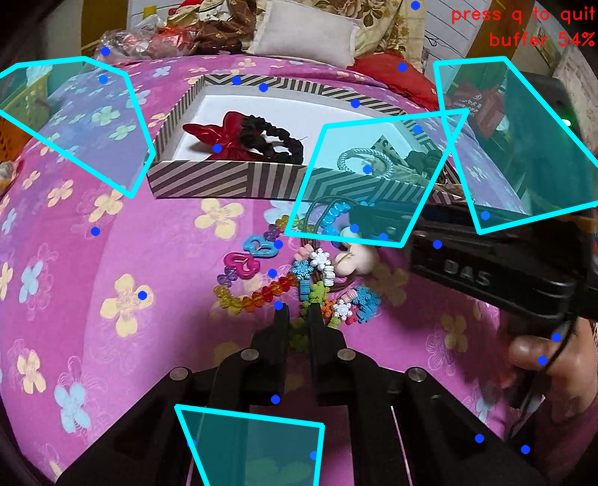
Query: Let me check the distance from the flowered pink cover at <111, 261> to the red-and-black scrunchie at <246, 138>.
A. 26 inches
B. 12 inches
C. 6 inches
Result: C
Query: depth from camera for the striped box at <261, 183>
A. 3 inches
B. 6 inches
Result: B
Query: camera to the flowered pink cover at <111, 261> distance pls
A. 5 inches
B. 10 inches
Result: A
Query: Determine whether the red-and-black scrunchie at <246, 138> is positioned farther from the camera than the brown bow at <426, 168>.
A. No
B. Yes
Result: A
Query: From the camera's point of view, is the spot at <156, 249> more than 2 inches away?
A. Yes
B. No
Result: A
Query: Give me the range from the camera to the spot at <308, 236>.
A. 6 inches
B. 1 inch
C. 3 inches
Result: A
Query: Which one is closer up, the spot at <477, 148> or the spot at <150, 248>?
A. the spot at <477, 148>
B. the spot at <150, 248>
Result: B
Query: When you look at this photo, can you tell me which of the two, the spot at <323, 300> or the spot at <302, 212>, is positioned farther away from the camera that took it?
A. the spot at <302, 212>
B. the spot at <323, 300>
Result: A
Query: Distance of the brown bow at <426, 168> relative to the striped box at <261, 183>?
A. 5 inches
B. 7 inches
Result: B
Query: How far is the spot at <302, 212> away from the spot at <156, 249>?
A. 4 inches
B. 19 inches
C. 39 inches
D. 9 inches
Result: A
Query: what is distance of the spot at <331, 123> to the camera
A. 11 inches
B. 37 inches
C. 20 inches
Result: A
